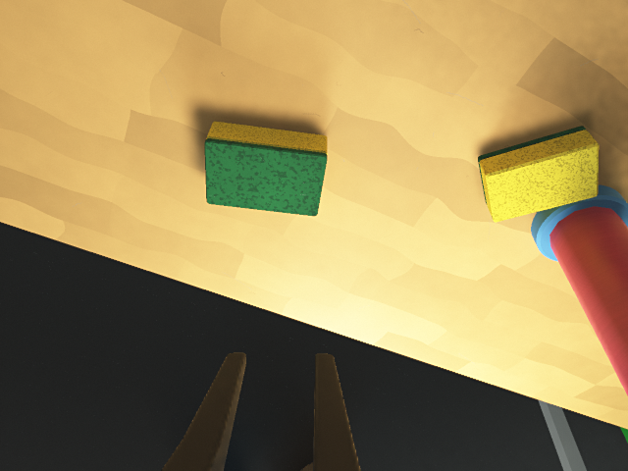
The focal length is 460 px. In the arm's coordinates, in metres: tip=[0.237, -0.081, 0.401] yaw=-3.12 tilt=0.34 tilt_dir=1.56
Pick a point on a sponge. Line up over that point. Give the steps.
Sponge: at (265, 168)
Spot straight below the gripper: (312, 14)
Offset right in the image: about -0.040 m
Offset up in the image: about -0.115 m
Image right, in the arm's axes = (cos(yaw), sin(yaw)) = (cos(-3.12), sin(-3.12)) = (-1.000, -0.022)
Image up, in the arm's axes = (-sin(yaw), cos(yaw)) = (0.022, -1.000)
Move = offset right * image right + offset up * image up = -0.040 * (-1.000, -0.022) + (-0.115) * (0.022, -1.000) = (0.037, 0.116) m
Goal = tip + move = (0.237, -0.081) + (0.037, 0.116) = (0.274, 0.035) m
Length of the move = sqrt(0.037^2 + 0.116^2) = 0.122 m
Lined up to begin with (within 0.02 m)? 0.122 >= 0.02, so no
